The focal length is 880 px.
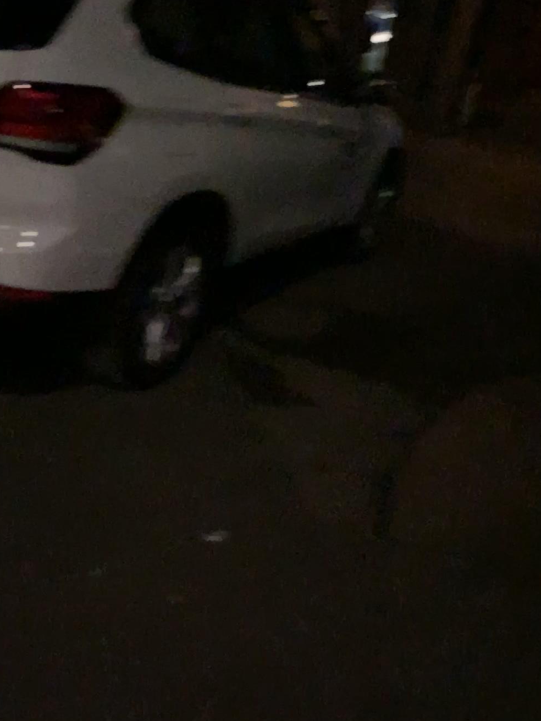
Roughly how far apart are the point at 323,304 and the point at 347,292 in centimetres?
32

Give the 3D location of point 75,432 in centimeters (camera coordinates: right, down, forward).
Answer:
(-61, 23, 277)

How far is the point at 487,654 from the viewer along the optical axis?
7.24 ft

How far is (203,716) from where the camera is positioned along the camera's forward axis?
1.81 meters

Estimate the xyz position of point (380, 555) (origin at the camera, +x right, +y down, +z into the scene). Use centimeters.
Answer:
(31, 55, 251)

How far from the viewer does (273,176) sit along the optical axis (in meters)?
3.42

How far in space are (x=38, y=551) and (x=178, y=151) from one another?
131cm

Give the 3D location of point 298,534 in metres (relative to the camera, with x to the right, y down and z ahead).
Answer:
(0.08, 0.50, 2.52)

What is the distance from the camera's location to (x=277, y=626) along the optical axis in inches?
84.0

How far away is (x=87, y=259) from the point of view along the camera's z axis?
2552 millimetres

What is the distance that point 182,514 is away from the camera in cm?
248

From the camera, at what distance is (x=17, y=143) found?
244cm

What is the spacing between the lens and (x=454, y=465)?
10.3 ft

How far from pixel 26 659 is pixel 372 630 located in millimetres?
845

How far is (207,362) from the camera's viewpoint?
3.53 m

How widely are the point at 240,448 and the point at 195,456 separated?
7.2 inches
